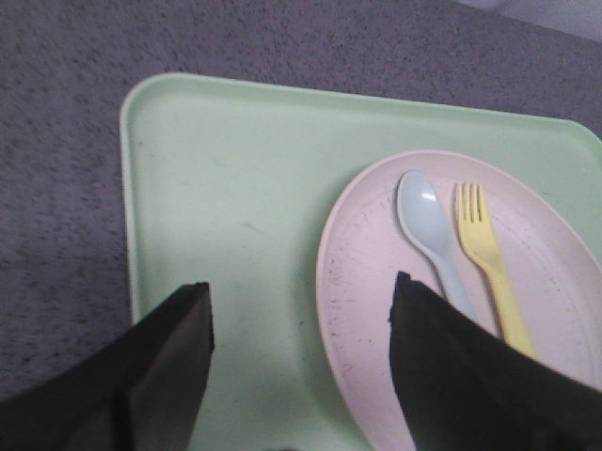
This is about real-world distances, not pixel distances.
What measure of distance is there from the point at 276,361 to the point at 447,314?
0.13 metres

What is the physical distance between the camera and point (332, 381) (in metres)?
0.22

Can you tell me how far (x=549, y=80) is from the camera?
0.43 m

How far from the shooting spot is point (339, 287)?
23.8 centimetres

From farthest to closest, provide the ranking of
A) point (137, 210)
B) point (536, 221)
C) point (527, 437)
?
1. point (536, 221)
2. point (137, 210)
3. point (527, 437)

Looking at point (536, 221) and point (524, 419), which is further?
point (536, 221)

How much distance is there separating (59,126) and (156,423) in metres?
0.18

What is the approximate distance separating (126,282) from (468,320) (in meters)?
0.15

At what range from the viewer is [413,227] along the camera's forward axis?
0.27m

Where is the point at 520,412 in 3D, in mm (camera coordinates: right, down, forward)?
(31, 29, 65)

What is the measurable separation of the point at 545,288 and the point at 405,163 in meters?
0.12

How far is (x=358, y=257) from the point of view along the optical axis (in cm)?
25.0

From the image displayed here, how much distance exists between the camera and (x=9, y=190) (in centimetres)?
20.0

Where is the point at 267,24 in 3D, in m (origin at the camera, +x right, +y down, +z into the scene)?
(-0.023, -0.121, 0.311)

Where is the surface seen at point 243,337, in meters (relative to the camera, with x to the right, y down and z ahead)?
(-0.027, 0.060, 0.209)

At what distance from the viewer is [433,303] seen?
0.335 feet

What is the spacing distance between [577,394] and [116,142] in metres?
0.22

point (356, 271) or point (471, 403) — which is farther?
point (356, 271)

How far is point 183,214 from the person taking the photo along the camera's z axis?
0.23 meters

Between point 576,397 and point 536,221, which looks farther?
point 536,221

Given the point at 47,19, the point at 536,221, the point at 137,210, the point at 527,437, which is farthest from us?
the point at 536,221

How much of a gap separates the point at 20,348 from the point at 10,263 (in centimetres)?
3.4

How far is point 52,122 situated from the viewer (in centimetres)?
22.1
